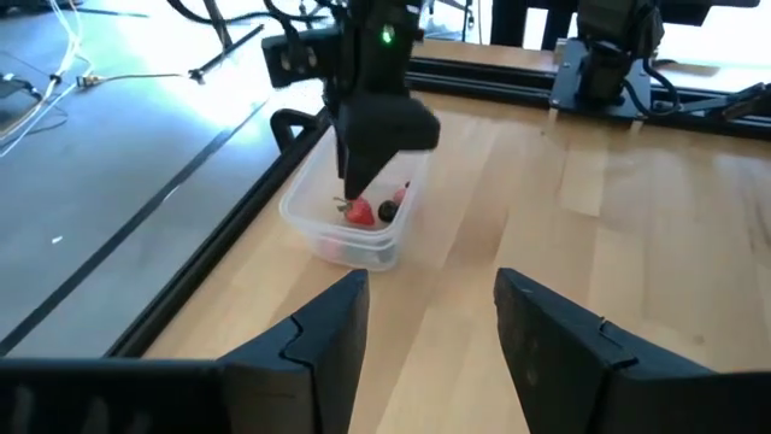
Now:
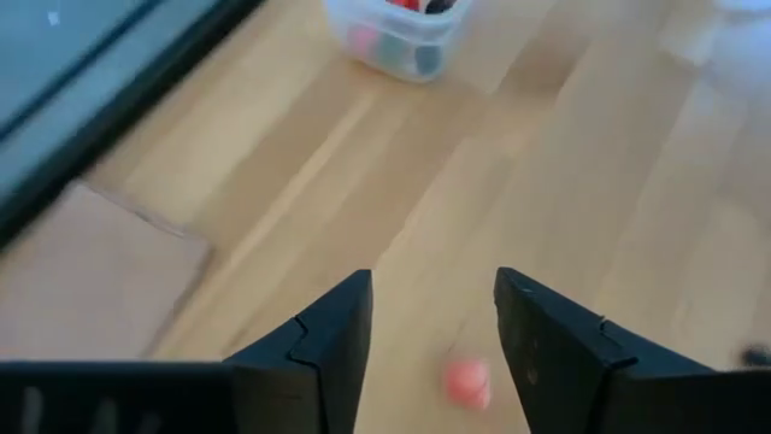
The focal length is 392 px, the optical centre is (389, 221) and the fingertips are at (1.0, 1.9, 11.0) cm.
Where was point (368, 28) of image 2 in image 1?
[333, 242]
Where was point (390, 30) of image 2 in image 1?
[351, 243]
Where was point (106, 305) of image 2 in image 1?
out of view
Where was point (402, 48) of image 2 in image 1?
[363, 252]
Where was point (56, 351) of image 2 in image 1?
out of view
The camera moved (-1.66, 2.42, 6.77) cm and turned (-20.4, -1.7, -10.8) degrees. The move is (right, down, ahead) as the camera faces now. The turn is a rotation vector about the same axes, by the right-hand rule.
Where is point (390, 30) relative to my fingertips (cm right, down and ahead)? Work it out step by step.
Match in image 1: (351, 243)
Lens distortion: small
With the camera's turn undone = (351, 243) rotated by (20.4, 1.7, 10.8) degrees = (371, 94)
Shift in y = 94 − 30 = 64 px
Pixels from centre = 94 − 221 = -127 px
Depth = (focal length × move down − pixels from centre × move ahead) / shift = (392 × 2.42 − (-127) × 6.77) / 64 = (948.64 − (-859.79)) / 64 = 1808.43 / 64 = 28.3 cm
Right of the camera = (x − centre x) × depth / focal length = (390 − 389) × 28.3 / 392 = 0.1 cm
Down from the camera = (y − centre y) × depth / focal length = (30 − 221) × 28.3 / 392 = -13.8 cm
From the fingertips = (right, down, depth) − fingertips = (0.1, -13.8, 28.3) − (1.0, 1.9, 11.0) = (-0.9, -15.7, 17.3) cm
Between the fingers? no
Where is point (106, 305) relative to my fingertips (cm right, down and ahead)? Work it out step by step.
Match in image 1: out of view, so can't triangulate
Estimated depth ≈ 24.8 cm
Right of the camera ≈ -18.1 cm
Down from the camera ≈ 5.4 cm
From the fingertips = (right, down, depth) − fingertips = (-18.1, 5.4, 24.8) − (1.0, 1.9, 11.0) = (-19.1, 3.5, 13.8) cm
Between the fingers? no
